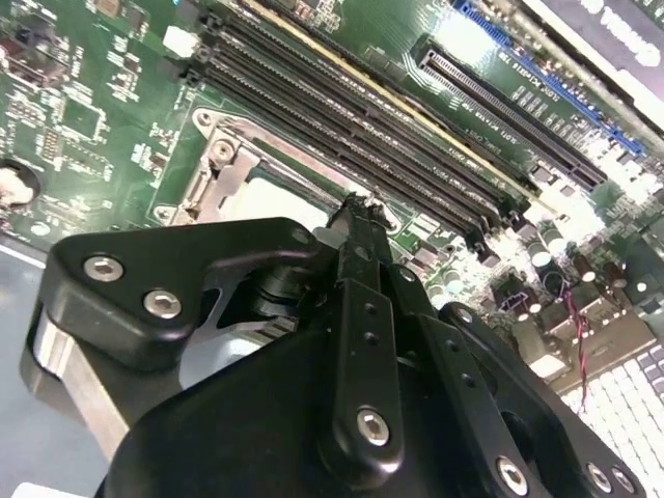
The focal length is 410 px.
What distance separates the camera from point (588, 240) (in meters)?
0.19

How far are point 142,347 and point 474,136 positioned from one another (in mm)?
145

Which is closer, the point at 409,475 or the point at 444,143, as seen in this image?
the point at 409,475

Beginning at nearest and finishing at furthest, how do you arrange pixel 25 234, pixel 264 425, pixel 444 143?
pixel 264 425, pixel 444 143, pixel 25 234

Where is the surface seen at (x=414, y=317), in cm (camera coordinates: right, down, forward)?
(2.1, 1.7, 10.1)

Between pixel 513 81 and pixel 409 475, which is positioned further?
pixel 513 81

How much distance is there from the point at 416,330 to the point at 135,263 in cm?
6.3

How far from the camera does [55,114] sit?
0.17 meters

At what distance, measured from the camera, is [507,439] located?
0.235 ft

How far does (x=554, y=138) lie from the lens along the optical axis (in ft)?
0.50

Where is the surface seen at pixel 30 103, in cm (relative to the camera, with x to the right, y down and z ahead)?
(-12.4, -6.0, 16.9)

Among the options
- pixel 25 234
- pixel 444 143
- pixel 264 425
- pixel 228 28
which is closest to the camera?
pixel 264 425

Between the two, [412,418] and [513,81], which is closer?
[412,418]

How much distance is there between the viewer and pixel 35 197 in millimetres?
196

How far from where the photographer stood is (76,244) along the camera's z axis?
0.235ft

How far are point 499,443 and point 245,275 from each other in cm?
6.2

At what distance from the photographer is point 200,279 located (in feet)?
0.26

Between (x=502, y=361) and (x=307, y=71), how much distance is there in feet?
0.38

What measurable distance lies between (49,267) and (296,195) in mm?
118

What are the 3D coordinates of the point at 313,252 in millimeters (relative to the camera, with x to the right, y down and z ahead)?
(-4, 1, 112)

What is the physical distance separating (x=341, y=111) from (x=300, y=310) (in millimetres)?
86

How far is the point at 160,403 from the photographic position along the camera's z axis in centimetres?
6.1

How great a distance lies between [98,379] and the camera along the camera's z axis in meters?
0.06
